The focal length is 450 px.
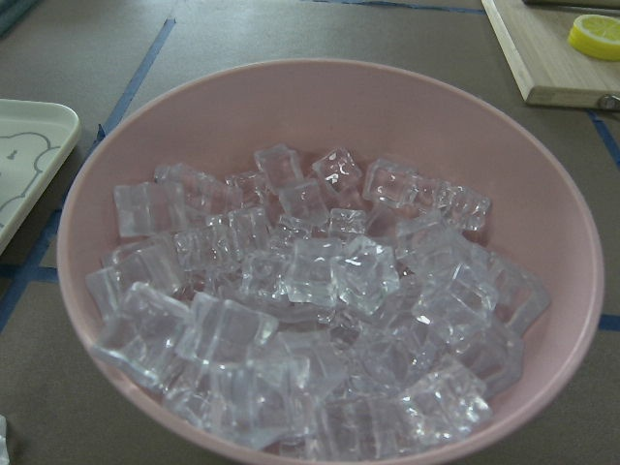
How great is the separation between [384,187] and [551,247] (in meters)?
0.092

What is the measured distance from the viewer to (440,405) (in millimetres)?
146

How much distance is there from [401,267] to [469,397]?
2.86 inches

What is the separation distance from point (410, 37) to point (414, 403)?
0.415 metres

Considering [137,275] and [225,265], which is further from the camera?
[225,265]

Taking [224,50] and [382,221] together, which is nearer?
[382,221]

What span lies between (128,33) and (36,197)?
238 mm

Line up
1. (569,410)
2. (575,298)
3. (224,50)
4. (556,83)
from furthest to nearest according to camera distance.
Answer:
(224,50) > (556,83) > (569,410) > (575,298)

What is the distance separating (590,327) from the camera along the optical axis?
148mm

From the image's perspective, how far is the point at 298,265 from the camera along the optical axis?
202 mm

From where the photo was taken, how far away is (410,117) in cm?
24.5

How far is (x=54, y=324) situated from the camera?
0.241m

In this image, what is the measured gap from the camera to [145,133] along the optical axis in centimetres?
20.8

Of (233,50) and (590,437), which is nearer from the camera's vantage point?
(590,437)

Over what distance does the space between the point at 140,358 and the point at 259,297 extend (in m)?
0.066

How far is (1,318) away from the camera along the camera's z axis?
241 millimetres

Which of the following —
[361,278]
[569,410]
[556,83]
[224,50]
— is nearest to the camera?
[361,278]

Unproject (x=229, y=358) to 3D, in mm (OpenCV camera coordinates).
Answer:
(-27, 40, 147)

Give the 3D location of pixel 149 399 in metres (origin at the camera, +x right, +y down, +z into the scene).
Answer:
(-0.044, 0.045, 0.124)

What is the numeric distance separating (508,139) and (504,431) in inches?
5.56

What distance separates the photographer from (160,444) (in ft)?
0.671

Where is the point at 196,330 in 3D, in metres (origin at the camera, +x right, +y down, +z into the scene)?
(-0.038, 0.032, 0.148)

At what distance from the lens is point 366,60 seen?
16.96 inches
